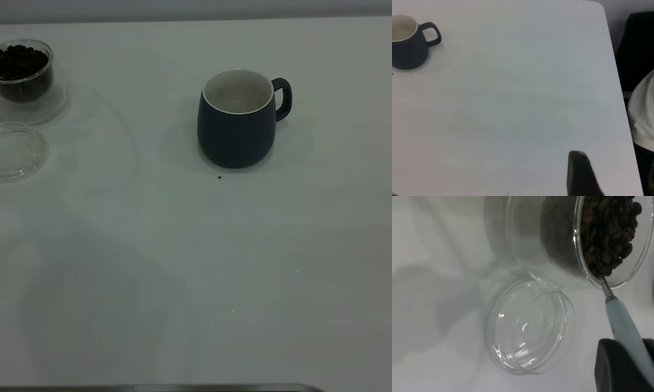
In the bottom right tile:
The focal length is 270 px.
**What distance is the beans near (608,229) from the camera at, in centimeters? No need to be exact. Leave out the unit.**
18

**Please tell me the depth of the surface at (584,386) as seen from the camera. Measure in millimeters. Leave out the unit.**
328

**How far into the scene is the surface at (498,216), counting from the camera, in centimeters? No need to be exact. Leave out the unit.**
21

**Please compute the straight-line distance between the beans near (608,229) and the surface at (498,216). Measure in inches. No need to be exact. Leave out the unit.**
3

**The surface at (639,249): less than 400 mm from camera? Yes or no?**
Yes

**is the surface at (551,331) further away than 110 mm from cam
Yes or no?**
Yes

